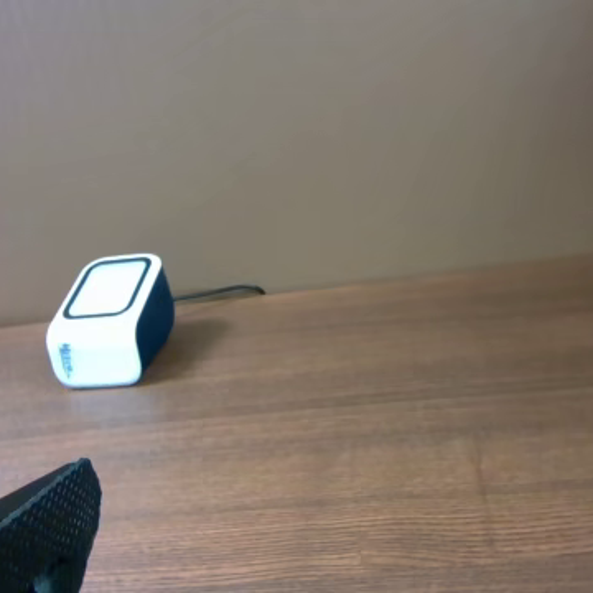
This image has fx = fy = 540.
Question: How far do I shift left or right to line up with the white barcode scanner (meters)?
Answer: 0.220 metres left

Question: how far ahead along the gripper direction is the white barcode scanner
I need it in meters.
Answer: Roughly 0.353 metres

